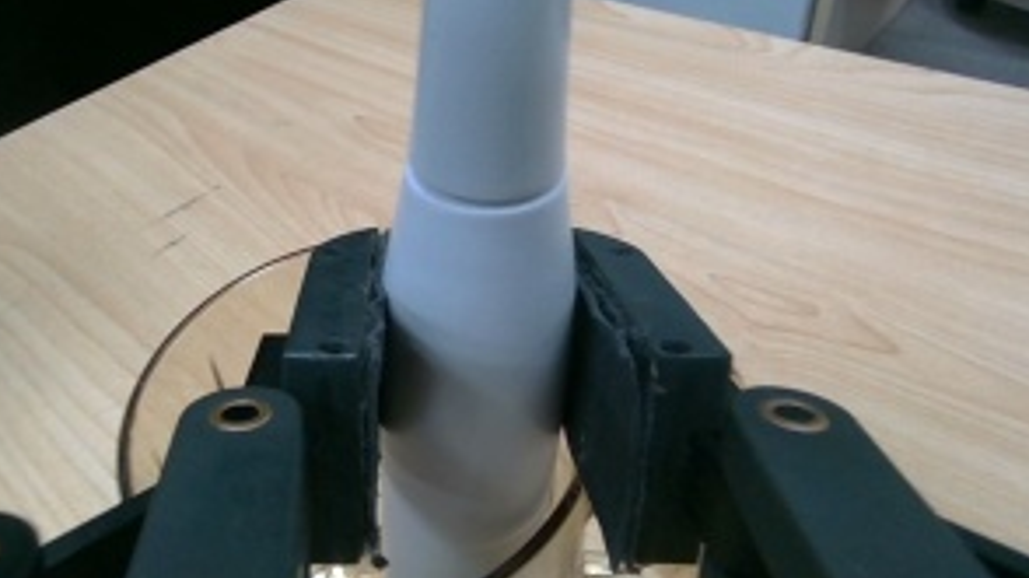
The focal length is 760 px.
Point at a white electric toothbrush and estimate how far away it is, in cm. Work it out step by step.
Position in the image: (481, 264)
Edges: (398, 217), (569, 220)
Span in the image = sqrt((569 - 398)**2 + (220 - 217)**2) = 171 px
True span ~ 1.9 cm
Distance = focal length * true span / span in the image = 760 * 1.9 / 171 = 8.4 cm
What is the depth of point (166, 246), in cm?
32.6
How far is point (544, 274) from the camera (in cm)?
8.5
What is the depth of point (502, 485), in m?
0.093
